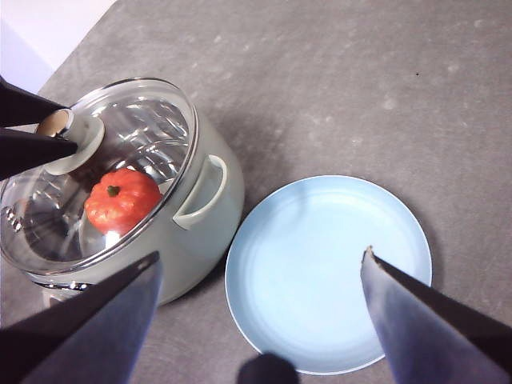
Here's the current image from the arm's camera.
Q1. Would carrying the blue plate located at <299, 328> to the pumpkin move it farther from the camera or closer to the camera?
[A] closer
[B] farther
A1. [B] farther

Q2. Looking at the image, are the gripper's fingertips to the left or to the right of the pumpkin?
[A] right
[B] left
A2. [A] right

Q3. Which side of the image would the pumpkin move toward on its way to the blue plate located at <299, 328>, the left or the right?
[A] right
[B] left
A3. [A] right

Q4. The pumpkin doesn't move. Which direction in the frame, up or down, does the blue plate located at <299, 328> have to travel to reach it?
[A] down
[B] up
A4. [B] up

